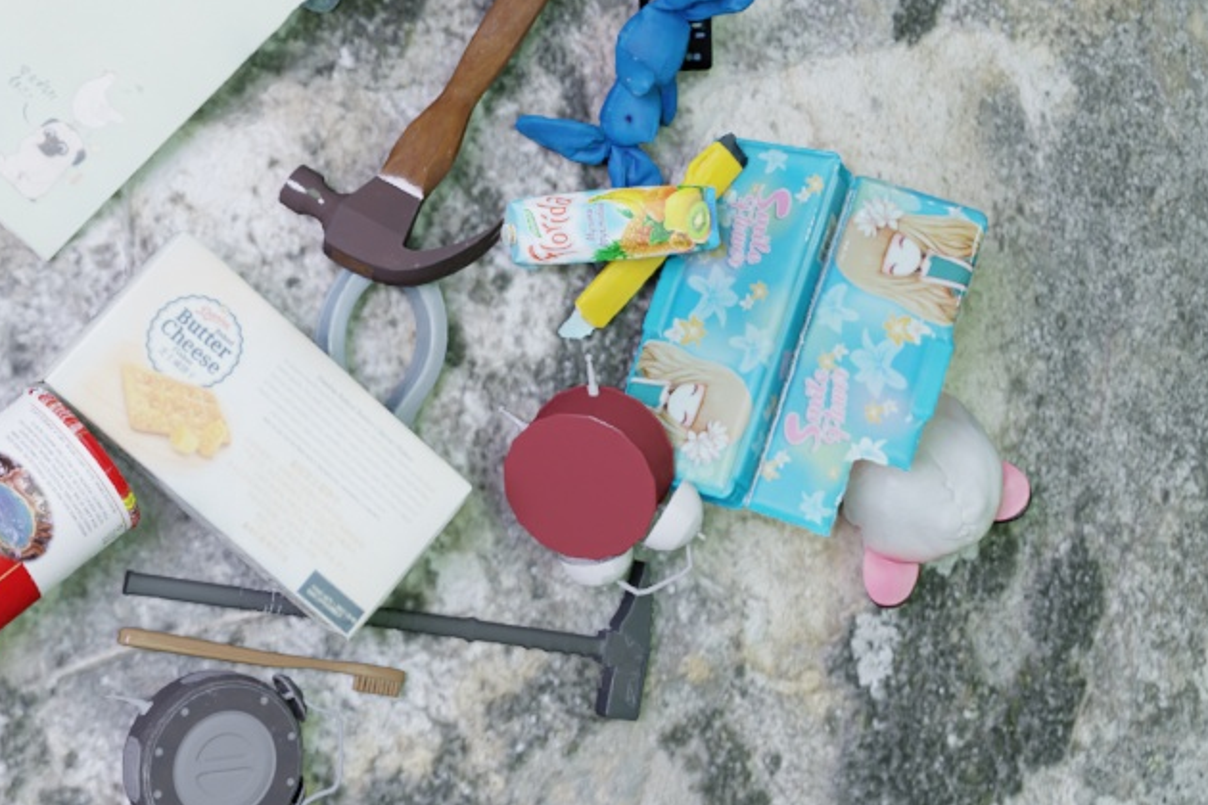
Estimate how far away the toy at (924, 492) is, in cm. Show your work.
Endpoints: (865, 593), (1022, 471)
Physical size ≈ 12.9 cm
Size in pixels = √((1022 − 865)² + (593 − 471)²) = 199 px
Focal length ≈ 1760 px
Depth = focal length × physical size / size in pixels = 1760 × 12.9 / 199 = 114.1 cm
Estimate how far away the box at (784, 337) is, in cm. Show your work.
Endpoints: (829, 151), (711, 501)
Physical size ≈ 22.4 cm
Size in pixels = √((829 − 711)² + (501 − 151)²) = 369 px
Depth = focal length × physical size / size in pixels = 1760 × 22.4 / 369 = 106.8 cm
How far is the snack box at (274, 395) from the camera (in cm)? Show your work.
Endpoints: (111, 301), (413, 566)
Physical size ≈ 21.0 cm
Size in pixels = √((413 − 111)² + (566 − 301)²) = 402 px
Depth = focal length × physical size / size in pixels = 1760 × 21.0 / 402 = 91.9 cm
